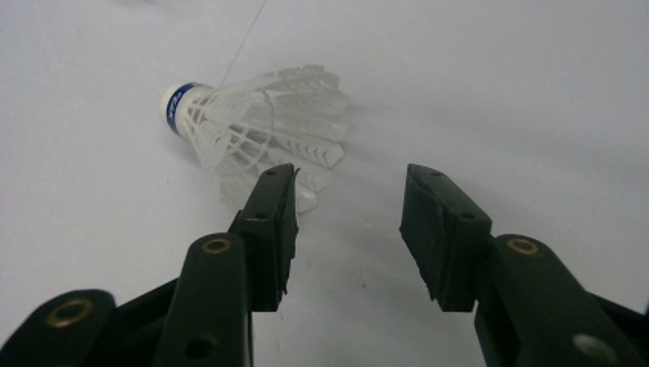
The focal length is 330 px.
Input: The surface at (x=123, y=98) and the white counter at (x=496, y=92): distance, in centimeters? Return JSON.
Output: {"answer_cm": 18.6}
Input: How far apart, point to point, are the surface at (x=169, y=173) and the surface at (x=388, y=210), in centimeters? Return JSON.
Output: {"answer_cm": 10.4}
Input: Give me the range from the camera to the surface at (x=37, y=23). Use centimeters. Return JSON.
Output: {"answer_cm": 19.8}
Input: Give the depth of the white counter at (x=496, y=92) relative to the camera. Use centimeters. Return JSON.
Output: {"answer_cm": 15.0}
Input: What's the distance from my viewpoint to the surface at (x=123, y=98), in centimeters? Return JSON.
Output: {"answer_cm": 17.4}
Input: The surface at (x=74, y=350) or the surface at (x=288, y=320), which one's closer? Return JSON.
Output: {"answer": "surface at (x=74, y=350)"}
